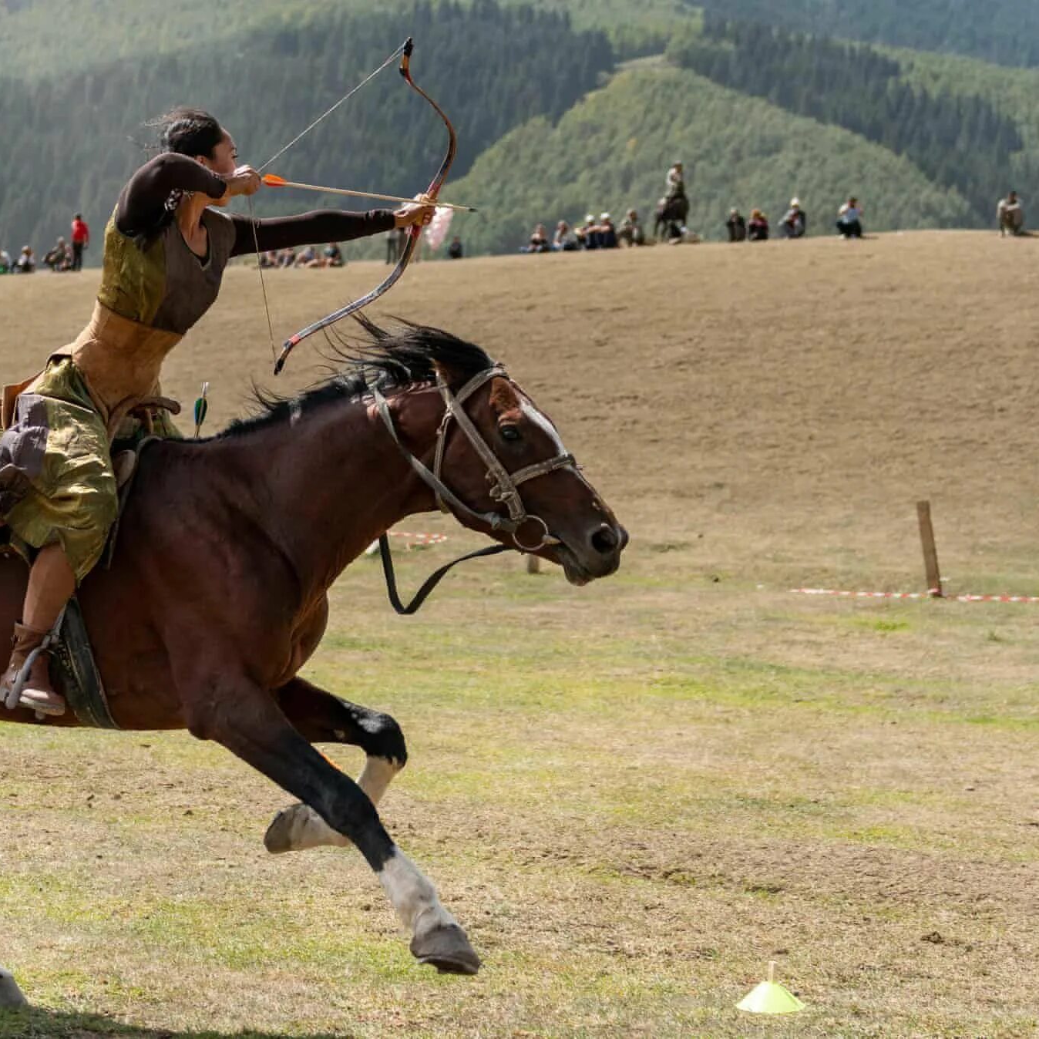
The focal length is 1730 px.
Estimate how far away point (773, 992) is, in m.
6.98
